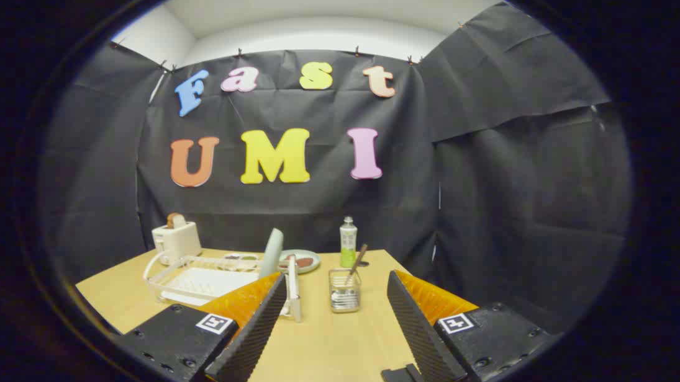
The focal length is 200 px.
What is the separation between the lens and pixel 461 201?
0.850 metres

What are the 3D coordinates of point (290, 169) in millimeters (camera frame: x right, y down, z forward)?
(-235, -119, 937)

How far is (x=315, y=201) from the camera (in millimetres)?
946

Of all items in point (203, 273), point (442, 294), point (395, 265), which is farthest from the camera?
point (395, 265)

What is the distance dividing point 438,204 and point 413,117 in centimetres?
58.6

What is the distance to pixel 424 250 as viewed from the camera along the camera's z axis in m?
0.999

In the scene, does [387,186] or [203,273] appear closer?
[203,273]

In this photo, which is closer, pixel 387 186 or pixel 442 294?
pixel 442 294

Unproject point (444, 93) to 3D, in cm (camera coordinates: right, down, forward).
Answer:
(57.7, -62.5, 86.2)

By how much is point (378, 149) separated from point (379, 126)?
0.152m

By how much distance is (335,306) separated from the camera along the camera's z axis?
0.391m

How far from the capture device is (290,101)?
0.943 m

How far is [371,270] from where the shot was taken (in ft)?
2.164

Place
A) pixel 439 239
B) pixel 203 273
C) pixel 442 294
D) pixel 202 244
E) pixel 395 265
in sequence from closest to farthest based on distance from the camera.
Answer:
1. pixel 442 294
2. pixel 203 273
3. pixel 395 265
4. pixel 202 244
5. pixel 439 239

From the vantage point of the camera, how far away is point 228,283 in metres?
0.472

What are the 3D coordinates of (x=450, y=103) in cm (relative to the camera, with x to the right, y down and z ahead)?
(58.1, -53.3, 83.8)

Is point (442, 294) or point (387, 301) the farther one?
point (387, 301)

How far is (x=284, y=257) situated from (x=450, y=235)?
32.28 inches

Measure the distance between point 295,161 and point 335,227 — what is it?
416 millimetres

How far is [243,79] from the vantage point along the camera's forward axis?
0.884 m

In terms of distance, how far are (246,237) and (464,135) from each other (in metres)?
1.212

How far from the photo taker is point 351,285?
41.0 centimetres

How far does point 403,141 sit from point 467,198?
1.567ft
